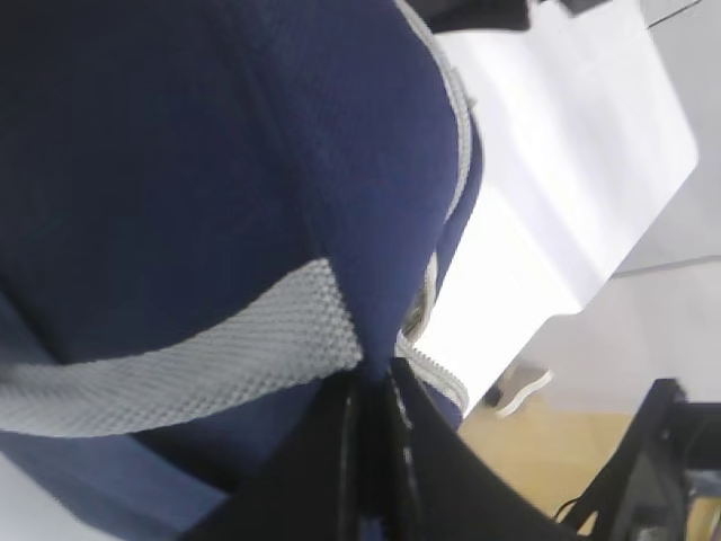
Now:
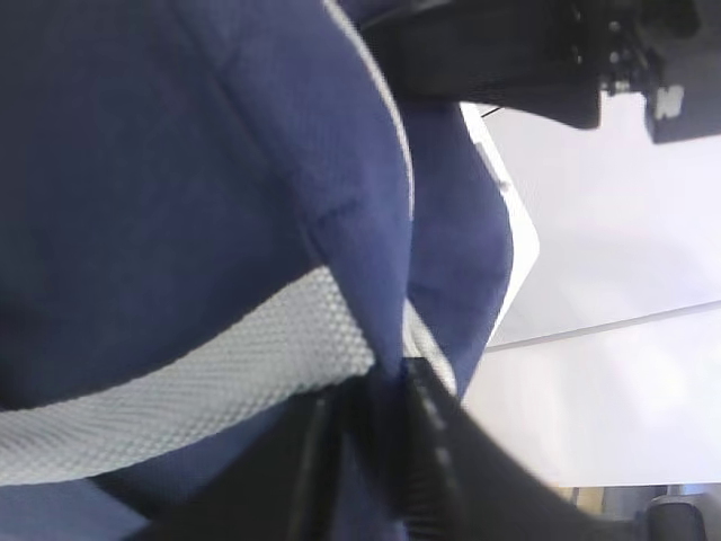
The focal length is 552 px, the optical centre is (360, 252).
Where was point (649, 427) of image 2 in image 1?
out of view
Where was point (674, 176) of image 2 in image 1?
out of view
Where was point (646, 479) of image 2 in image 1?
out of view
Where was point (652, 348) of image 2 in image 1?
out of view
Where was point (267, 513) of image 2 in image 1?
on the gripper
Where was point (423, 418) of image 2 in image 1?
on the gripper
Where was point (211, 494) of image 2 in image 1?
on the gripper
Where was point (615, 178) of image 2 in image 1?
out of view
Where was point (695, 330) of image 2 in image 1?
out of view
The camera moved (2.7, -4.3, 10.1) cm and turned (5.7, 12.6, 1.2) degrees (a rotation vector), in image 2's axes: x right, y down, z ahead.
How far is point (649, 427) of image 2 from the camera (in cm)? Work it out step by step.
Same point in image 1: out of view, so can't triangulate
Depth ≈ 100.9 cm
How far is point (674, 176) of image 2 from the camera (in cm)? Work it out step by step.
Same point in image 1: out of view, so can't triangulate
Depth ≈ 76.1 cm
